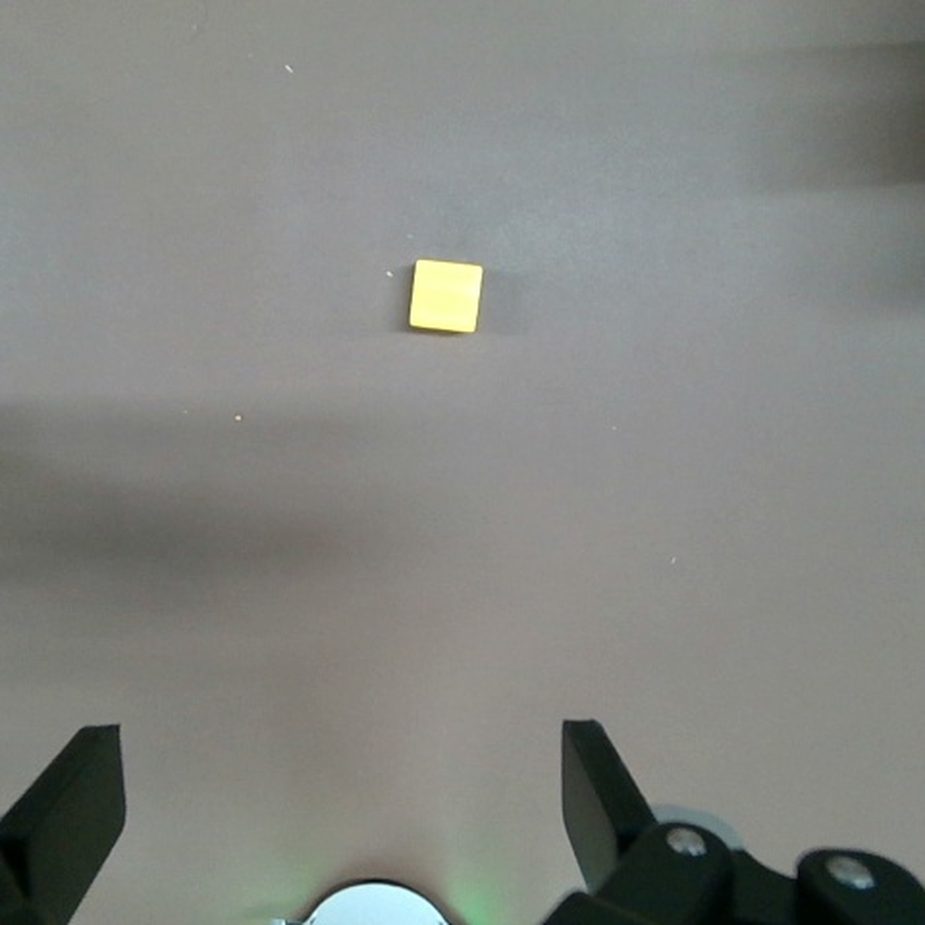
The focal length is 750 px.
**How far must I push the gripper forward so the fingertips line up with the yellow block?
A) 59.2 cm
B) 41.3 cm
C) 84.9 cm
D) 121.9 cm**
B

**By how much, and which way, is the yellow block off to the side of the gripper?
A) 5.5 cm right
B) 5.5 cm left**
A

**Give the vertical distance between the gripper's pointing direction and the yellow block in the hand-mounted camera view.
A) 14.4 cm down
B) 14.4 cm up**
B

